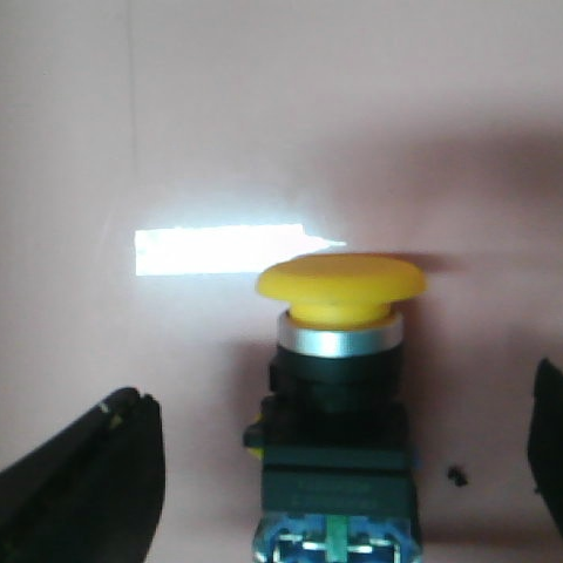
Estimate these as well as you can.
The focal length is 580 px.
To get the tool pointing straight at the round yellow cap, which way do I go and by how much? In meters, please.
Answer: To center the round yellow cap on the tool axis, the gripper moves 0.002 m to the left and 0.024 m up.
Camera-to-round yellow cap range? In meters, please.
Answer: Seen from the camera, the round yellow cap lies at a depth of 0.120 m.
